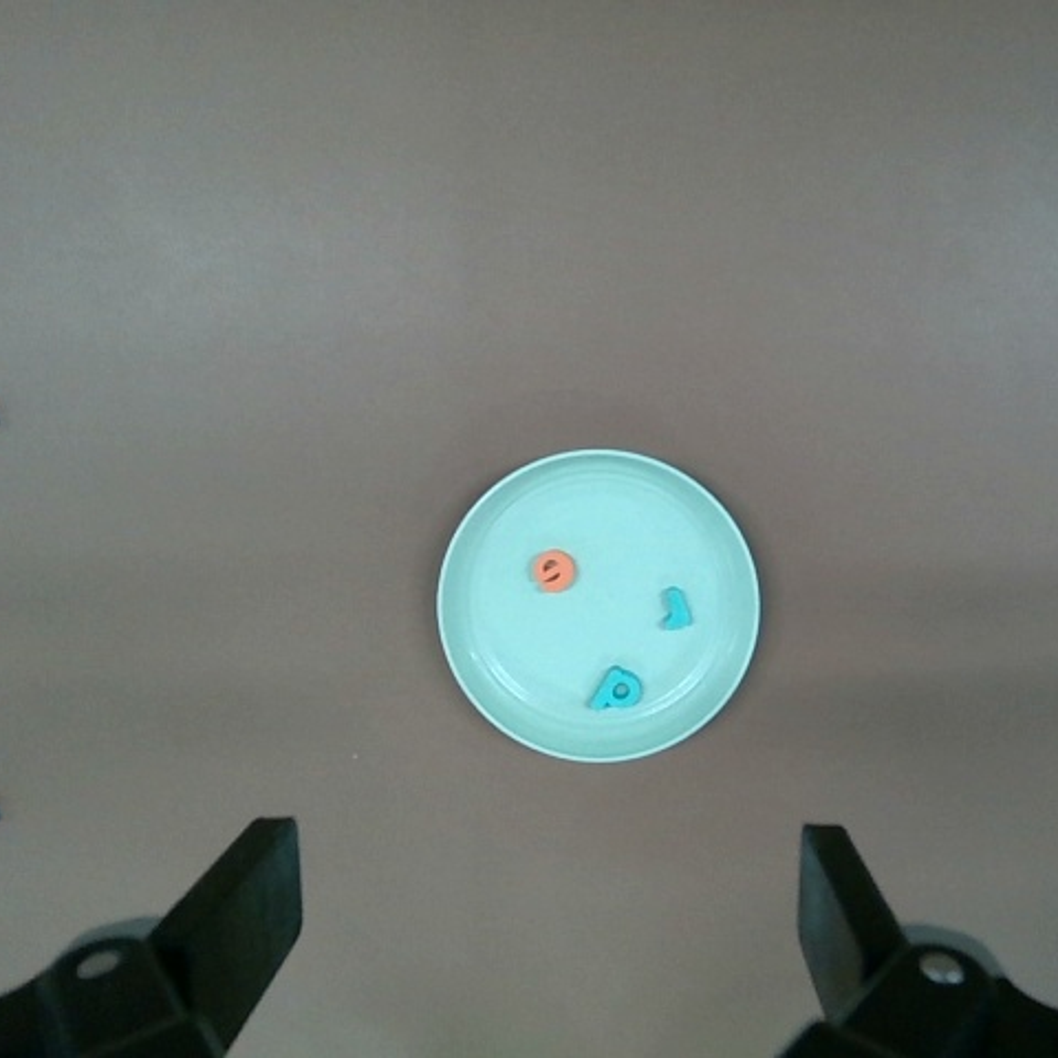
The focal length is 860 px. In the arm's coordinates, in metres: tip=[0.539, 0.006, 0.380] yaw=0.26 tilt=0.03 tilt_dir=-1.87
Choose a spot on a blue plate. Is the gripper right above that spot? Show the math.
Blue plate: at (600, 589)
Where the gripper would land: (600, 542)
Offset right in the picture ≈ 0.000 m
Offset up in the picture ≈ -0.031 m
Picture right, in the arm's axes = (cos(yaw), sin(yaw)) = (cos(0.26), sin(0.26)) = (0.966, 0.257)
Picture up, in the arm's axes = (-sin(yaw), cos(yaw)) = (-0.257, 0.966)
Move = offset right · picture right + offset up · picture up = 0.000 · (0.966, 0.257) + (-0.031) · (-0.257, 0.966) = (0.008, -0.030) m
New position = tip + move = (0.539, 0.006) + (0.008, -0.030) = (0.547, -0.024) m
Distance to move = √(0.008² + (-0.030)²) = 0.031 m
Lined up (within 0.02 m)? 0.031 ≥ 0.02, so no
